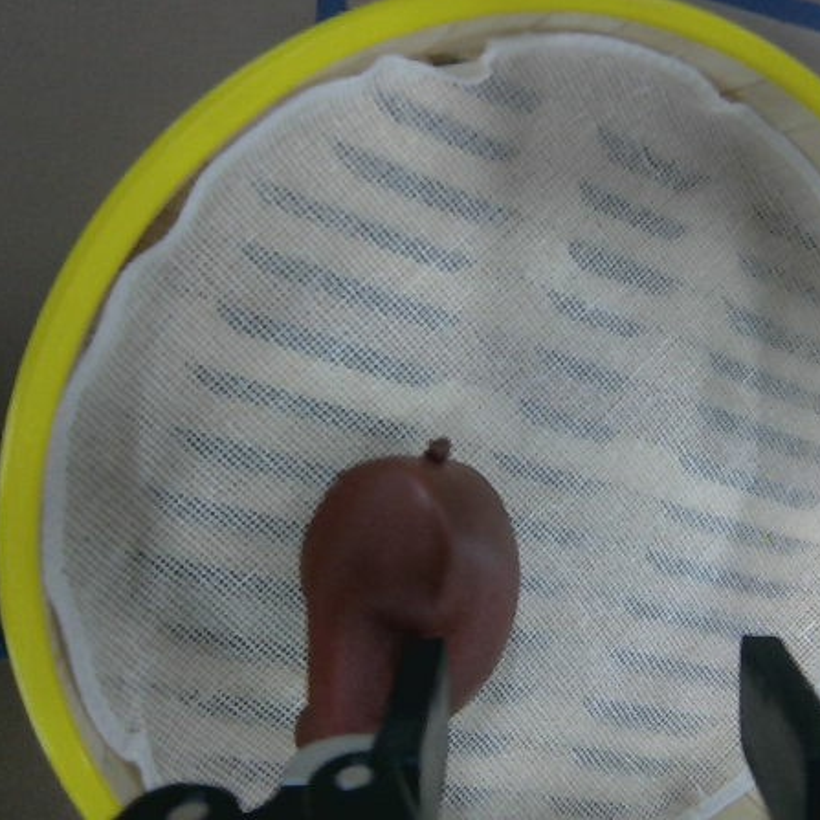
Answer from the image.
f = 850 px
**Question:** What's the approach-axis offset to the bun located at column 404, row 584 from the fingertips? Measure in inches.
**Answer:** 0.3 in

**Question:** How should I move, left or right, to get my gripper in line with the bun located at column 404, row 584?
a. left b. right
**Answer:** a

